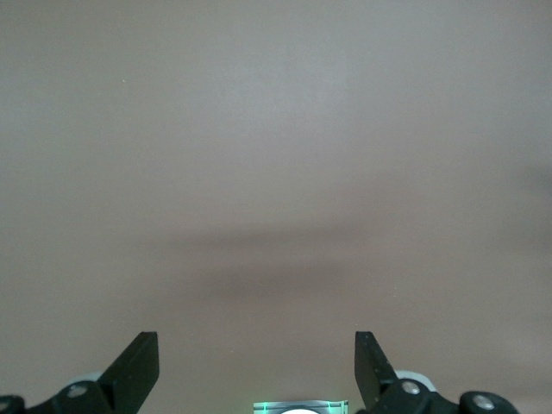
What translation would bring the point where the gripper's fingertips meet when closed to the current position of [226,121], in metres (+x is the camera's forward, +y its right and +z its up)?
(0.417, -0.080, 0.218)

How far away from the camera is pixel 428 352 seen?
2.190ft

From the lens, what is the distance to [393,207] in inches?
24.14

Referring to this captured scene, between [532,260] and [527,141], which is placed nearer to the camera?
[527,141]

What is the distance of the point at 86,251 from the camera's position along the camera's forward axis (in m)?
0.62

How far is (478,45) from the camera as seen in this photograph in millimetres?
565

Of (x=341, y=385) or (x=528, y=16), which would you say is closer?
(x=528, y=16)

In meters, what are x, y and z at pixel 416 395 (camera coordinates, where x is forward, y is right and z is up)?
(0.100, 0.041, -0.056)

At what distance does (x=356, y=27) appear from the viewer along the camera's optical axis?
556mm

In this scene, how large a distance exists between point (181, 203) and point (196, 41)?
278 millimetres

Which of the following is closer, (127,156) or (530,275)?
(127,156)

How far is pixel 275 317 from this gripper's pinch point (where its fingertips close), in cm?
50.6

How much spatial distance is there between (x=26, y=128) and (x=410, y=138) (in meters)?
0.68

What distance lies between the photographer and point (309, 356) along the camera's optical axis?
0.67 meters

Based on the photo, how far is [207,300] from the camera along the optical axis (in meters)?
0.64

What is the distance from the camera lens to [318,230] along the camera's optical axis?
2.030ft

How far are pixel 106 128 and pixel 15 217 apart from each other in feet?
0.78

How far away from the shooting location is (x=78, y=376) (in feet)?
2.18

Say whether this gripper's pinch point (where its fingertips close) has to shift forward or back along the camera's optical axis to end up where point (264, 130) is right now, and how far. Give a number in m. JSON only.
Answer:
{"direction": "forward", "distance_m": 0.421}

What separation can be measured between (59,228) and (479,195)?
0.78 metres

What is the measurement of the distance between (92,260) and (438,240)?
25.61 inches

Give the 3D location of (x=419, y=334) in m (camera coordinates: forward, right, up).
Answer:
(0.660, 0.280, -0.245)

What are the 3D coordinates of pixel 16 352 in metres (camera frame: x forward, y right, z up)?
(0.653, -0.515, -0.278)

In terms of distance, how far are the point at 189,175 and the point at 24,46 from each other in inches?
13.44

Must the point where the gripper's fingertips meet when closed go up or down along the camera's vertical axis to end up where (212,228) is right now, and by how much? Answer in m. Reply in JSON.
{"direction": "up", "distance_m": 0.029}
